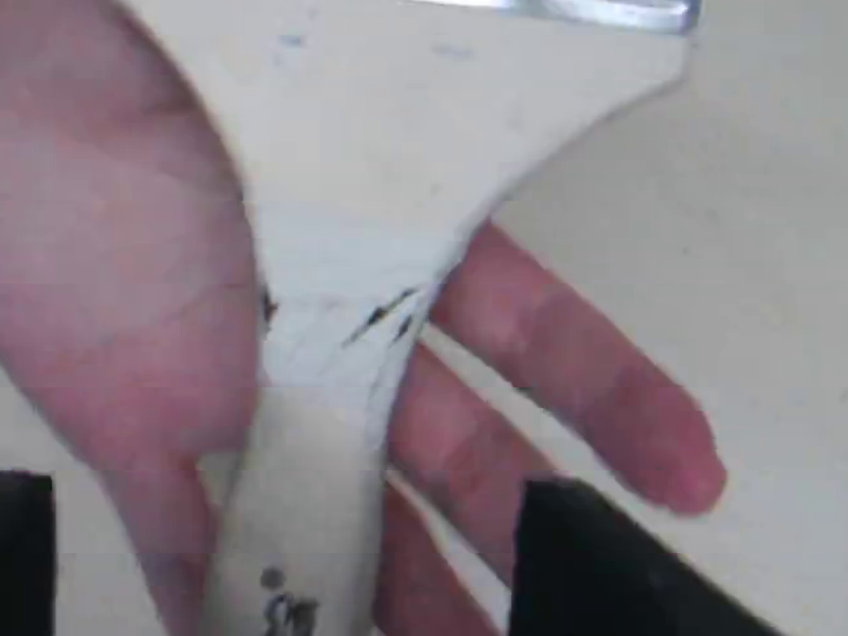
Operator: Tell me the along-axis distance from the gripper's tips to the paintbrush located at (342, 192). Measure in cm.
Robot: 3.6
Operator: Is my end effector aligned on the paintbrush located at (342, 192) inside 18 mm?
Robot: No
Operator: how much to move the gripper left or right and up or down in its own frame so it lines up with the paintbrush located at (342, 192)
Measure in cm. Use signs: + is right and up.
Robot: 0.7, 3.0
